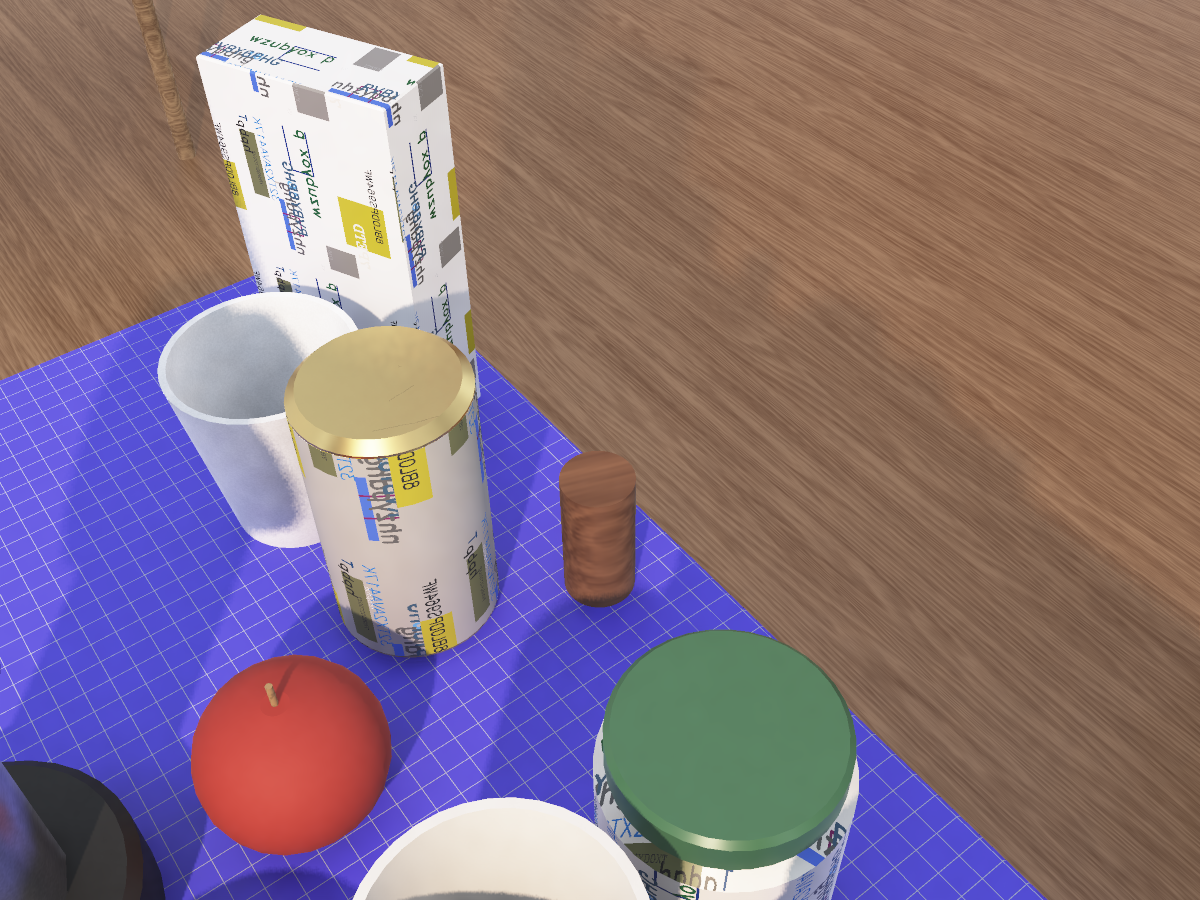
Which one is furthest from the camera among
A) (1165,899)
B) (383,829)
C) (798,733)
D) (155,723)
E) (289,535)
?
(1165,899)

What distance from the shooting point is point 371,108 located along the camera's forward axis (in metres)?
0.452

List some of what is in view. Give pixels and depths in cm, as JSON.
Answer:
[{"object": "cup", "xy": [249, 382], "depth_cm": 53.8}, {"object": "can", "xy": [397, 486], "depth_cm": 41.9}]

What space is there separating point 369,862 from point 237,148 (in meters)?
0.284

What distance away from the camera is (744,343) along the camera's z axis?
5.317 ft

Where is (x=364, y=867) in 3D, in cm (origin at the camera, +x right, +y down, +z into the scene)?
(-8.2, 14.6, 43.3)

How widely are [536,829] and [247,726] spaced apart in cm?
12.1

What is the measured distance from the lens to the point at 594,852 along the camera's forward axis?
325 mm

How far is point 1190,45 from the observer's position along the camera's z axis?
2.152m

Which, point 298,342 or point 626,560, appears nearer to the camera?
point 626,560

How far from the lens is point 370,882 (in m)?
0.312

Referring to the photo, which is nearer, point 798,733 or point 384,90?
point 798,733

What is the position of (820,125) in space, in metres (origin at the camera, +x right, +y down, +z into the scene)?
(0.353, -0.520, 1.989)

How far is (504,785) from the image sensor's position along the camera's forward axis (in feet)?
1.490

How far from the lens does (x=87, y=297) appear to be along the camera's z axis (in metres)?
1.707

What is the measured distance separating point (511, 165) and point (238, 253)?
437 mm

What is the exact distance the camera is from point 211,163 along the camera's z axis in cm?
193.7

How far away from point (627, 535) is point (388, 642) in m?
0.102
